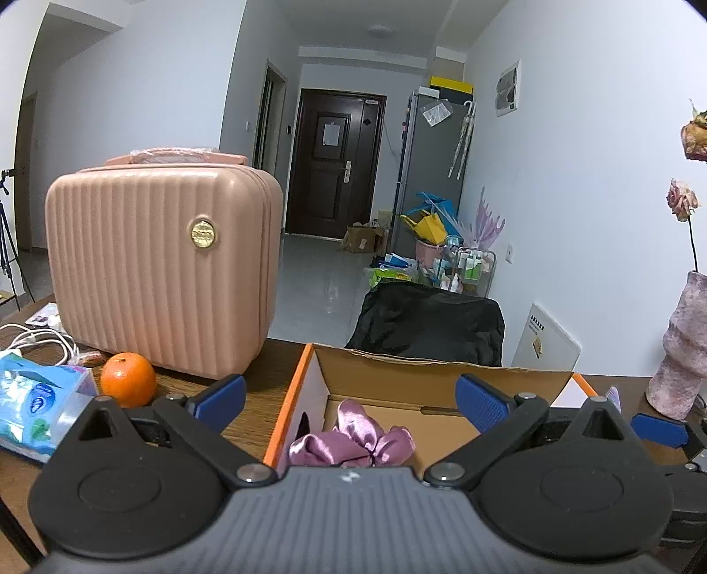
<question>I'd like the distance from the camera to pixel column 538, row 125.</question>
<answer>~131.0 cm</answer>
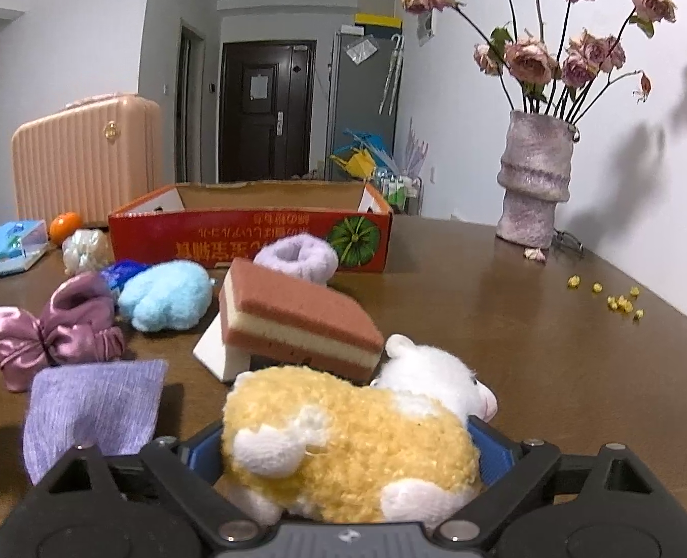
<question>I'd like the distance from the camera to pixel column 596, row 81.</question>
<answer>~59.8 cm</answer>
